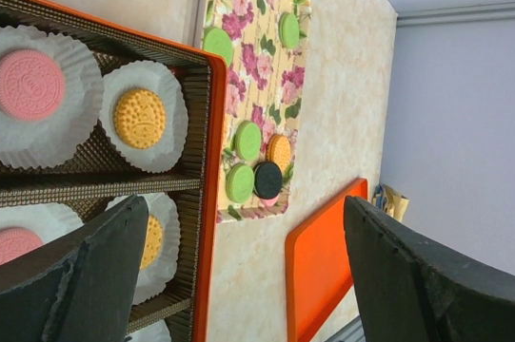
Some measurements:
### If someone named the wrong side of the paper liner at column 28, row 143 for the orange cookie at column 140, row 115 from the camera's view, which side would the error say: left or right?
Left

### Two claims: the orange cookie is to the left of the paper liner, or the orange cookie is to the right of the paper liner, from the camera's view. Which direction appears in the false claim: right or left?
Left

